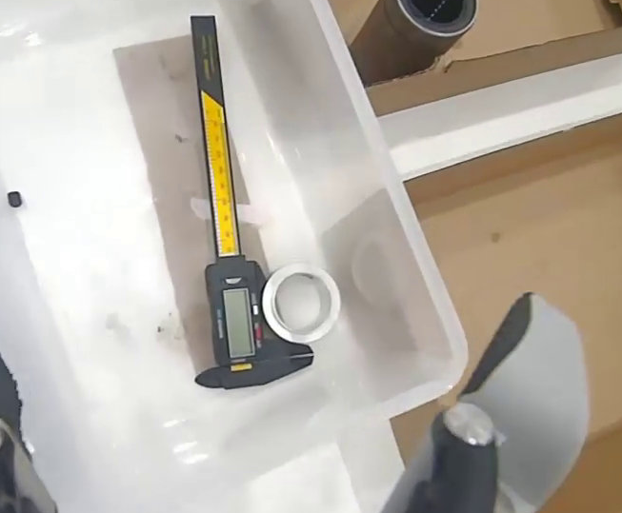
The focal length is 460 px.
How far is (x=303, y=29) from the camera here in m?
0.239

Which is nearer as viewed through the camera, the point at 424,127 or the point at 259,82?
the point at 259,82

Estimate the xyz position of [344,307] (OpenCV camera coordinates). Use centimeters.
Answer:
(2.1, 3.3, 29.8)

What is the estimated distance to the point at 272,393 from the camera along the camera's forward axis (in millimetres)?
280

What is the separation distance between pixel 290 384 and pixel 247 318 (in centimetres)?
5.5

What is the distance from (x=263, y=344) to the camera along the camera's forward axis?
27.0 centimetres

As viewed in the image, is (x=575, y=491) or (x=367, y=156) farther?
(x=575, y=491)

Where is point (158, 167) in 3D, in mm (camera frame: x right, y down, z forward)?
(-94, -56, 279)

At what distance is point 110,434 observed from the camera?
0.245 metres

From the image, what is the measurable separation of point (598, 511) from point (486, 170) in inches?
8.29

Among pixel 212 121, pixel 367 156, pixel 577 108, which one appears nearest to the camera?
pixel 367 156

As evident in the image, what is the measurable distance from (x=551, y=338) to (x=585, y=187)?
0.323m

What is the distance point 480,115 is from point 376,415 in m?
0.250

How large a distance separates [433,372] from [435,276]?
43 mm

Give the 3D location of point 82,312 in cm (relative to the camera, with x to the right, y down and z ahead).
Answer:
(-13.4, 3.2, 25.1)

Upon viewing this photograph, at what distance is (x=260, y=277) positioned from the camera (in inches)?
10.78

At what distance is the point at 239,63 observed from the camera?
0.307m

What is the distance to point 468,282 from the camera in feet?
1.093

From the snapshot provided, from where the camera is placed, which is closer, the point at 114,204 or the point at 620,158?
the point at 114,204

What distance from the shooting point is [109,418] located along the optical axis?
246 mm

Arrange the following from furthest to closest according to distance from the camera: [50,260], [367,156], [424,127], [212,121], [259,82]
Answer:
[424,127], [259,82], [212,121], [50,260], [367,156]

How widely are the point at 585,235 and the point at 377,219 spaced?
8.44 inches

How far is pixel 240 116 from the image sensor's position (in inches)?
11.87
